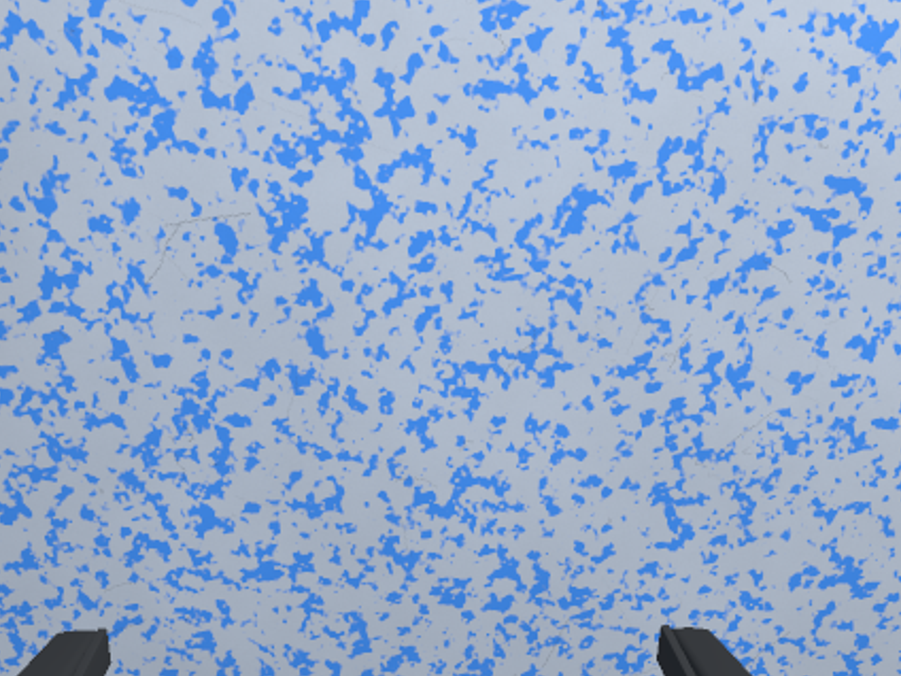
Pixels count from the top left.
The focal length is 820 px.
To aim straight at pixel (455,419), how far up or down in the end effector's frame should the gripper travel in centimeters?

Pixel (455,419) is 0.1 centimetres up.

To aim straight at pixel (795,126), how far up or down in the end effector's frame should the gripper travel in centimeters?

Pixel (795,126) is 8.2 centimetres up.

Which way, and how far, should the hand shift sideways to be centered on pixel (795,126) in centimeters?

That's 10.6 centimetres to the right.

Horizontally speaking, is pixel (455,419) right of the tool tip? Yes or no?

yes

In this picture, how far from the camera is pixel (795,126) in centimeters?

Maybe 21.2 centimetres.

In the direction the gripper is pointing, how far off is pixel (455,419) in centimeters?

9.9 centimetres more.

